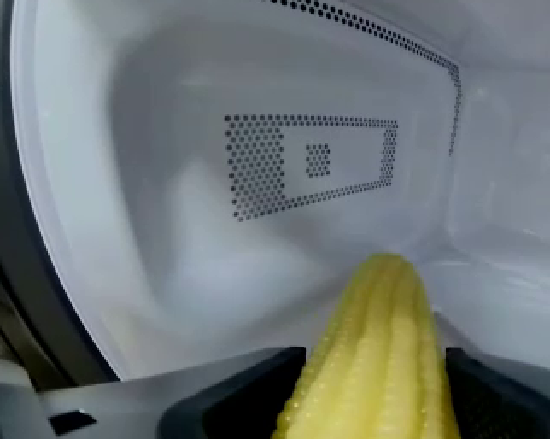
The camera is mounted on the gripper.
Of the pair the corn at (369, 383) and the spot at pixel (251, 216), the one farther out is the spot at pixel (251, 216).
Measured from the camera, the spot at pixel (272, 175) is fourteen centimetres away.
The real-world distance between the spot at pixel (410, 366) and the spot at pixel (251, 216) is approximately ten centimetres.
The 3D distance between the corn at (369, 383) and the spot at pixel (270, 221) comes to nine centimetres.
